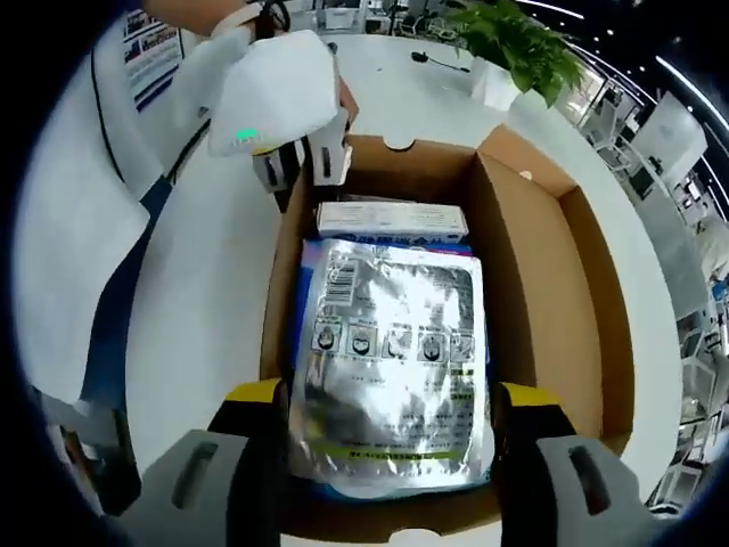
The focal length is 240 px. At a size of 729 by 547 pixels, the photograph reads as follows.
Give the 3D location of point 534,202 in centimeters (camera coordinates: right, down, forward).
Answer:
(15.6, -7.6, 19.7)

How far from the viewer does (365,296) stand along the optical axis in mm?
150

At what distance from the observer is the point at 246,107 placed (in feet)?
0.245

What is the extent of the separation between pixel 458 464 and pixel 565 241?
23.4cm

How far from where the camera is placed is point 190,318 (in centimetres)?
19.7

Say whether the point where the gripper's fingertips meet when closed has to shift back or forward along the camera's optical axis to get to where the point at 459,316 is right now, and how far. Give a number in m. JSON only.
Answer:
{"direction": "forward", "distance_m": 0.022}

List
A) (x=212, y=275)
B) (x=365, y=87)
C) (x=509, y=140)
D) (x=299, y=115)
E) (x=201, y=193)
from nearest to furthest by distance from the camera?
(x=299, y=115)
(x=509, y=140)
(x=212, y=275)
(x=201, y=193)
(x=365, y=87)

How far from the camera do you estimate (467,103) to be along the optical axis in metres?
0.439

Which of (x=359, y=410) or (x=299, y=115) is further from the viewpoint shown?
(x=359, y=410)

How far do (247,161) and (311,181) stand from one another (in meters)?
0.213

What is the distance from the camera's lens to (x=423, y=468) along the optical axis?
10.5cm

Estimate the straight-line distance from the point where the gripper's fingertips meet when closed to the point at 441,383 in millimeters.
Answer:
27

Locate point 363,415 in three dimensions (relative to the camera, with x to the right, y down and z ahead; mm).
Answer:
(-9, 77, 119)

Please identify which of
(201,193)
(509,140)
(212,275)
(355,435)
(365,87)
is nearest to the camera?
(355,435)

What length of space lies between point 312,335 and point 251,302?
0.376 ft

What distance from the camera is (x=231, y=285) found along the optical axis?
0.713ft

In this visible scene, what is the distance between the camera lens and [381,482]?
0.099m

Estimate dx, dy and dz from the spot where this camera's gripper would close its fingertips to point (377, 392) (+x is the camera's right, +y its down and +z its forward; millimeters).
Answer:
(-13, 9, -2)

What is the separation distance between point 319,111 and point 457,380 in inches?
6.71

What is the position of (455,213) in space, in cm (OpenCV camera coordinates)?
(6.1, -5.2, 18.4)

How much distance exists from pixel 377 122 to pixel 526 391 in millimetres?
415

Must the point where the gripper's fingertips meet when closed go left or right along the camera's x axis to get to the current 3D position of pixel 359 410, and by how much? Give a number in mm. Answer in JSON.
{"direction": "left", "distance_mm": 23}

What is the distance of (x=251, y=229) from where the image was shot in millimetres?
247

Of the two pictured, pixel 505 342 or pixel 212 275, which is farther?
pixel 212 275

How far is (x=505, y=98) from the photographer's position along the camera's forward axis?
0.423 m

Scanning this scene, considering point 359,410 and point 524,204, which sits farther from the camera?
point 524,204
